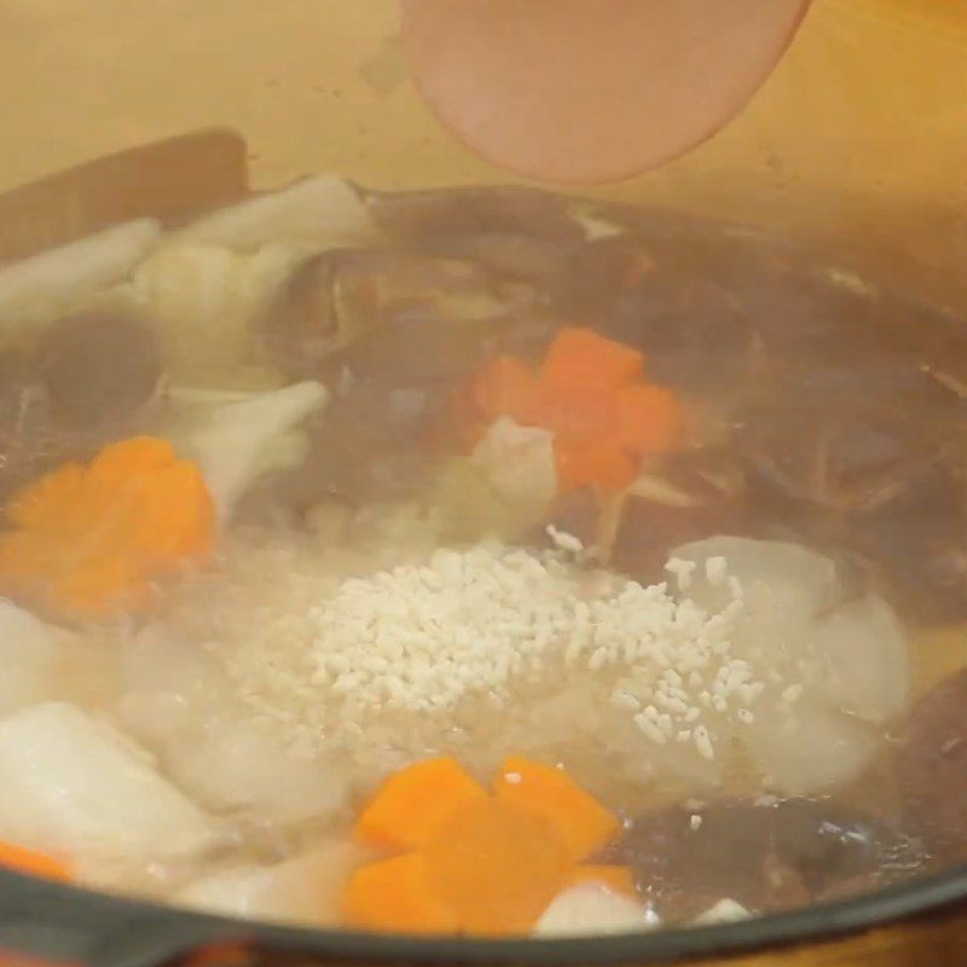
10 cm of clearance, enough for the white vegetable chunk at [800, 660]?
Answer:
yes
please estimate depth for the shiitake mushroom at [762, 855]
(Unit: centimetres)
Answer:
approximately 32.5 cm
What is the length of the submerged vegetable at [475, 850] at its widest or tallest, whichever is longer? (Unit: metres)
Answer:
approximately 0.042 m
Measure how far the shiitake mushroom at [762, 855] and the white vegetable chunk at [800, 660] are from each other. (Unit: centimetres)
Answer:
approximately 4.7 cm
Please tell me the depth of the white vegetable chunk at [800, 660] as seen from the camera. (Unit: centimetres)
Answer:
approximately 36.1 cm
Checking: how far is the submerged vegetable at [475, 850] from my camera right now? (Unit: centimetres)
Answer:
approximately 31.6 cm
